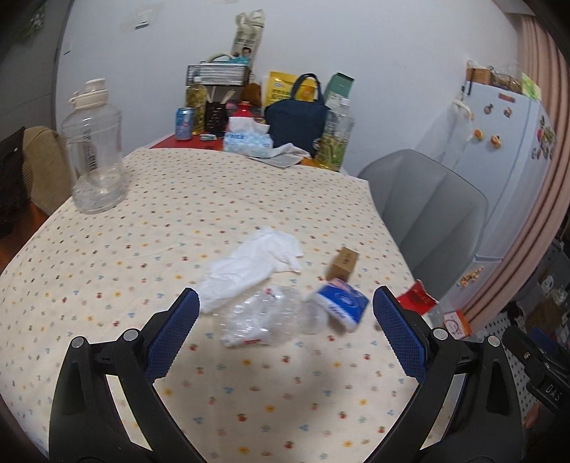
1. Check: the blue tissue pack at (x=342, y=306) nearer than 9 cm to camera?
No.
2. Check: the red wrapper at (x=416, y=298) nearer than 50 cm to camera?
Yes.
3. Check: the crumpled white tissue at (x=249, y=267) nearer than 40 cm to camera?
Yes.
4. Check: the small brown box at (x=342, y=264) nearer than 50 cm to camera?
Yes.
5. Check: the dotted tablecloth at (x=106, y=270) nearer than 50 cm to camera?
Yes.
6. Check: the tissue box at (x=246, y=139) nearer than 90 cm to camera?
Yes.
